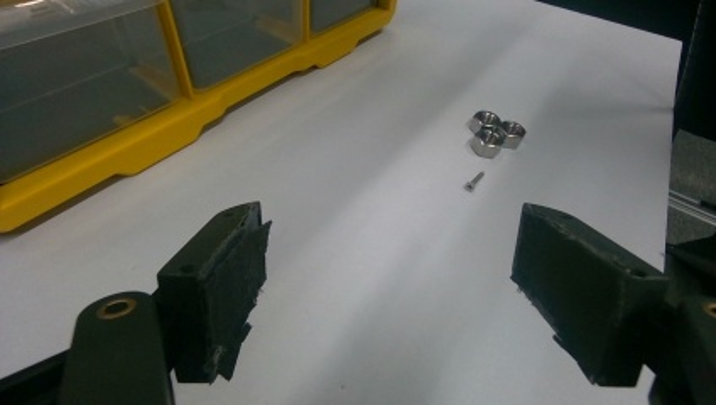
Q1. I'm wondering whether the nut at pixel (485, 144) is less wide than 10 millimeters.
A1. no

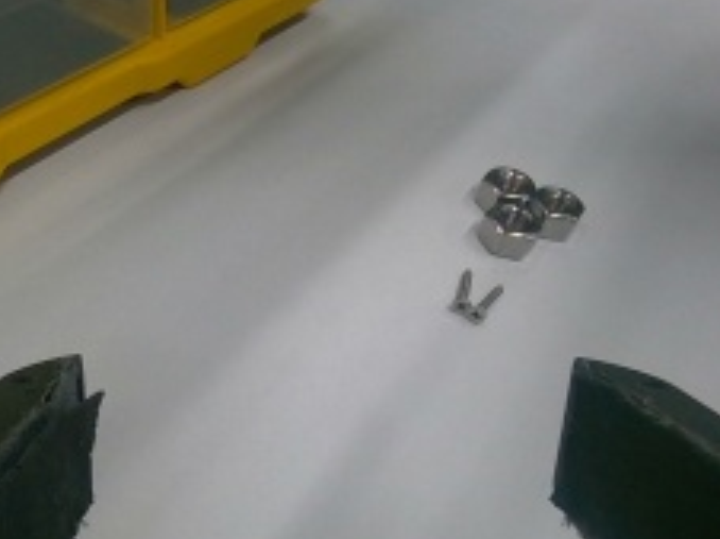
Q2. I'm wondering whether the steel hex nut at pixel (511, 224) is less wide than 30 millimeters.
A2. yes

